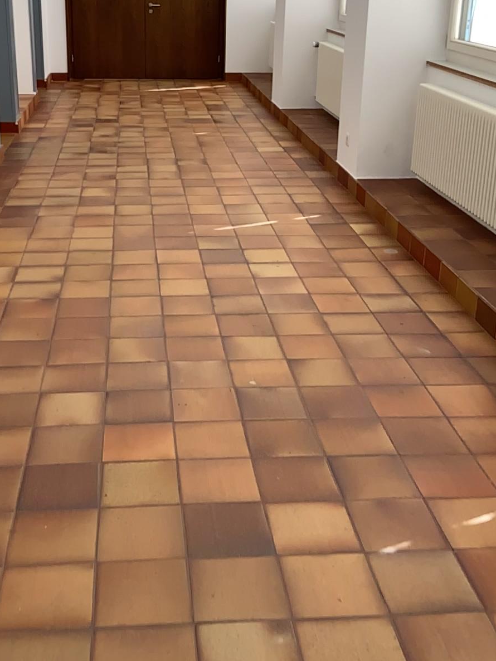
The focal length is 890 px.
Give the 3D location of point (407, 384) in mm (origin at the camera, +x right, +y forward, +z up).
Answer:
(619, 3566, -209)

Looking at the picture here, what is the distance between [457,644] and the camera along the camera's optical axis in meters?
2.29

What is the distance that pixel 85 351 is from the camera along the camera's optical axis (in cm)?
372

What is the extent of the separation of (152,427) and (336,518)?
2.55ft

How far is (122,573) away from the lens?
8.05ft

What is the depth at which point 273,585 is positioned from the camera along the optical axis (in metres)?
2.44

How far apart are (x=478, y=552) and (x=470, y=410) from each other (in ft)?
2.84

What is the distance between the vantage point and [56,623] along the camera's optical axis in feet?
7.43

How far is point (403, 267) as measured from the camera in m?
4.80

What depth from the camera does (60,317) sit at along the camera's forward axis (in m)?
4.03

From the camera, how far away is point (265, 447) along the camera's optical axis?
10.1 ft

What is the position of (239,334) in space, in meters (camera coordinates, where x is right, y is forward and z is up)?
(-0.04, 3.94, -0.02)

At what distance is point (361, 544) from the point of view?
8.62 feet

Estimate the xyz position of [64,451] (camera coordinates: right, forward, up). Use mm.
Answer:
(-612, 3001, -404)
